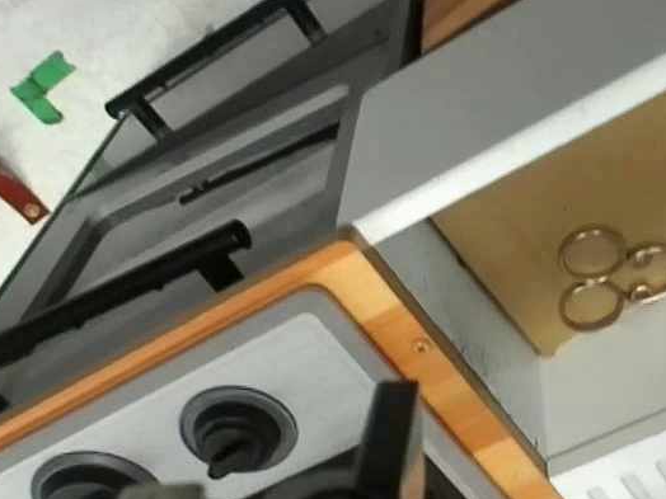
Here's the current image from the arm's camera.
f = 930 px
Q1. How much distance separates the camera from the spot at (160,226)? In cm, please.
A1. 67.3 cm

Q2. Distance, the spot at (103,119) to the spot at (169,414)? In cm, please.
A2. 69.3 cm

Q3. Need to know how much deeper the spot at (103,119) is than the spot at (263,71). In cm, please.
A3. 24.6 cm

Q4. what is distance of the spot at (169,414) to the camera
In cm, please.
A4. 41.0 cm

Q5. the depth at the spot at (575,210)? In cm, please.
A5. 45.5 cm

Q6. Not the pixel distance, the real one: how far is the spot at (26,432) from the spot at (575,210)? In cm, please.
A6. 27.5 cm

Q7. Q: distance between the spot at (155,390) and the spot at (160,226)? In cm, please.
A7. 28.4 cm

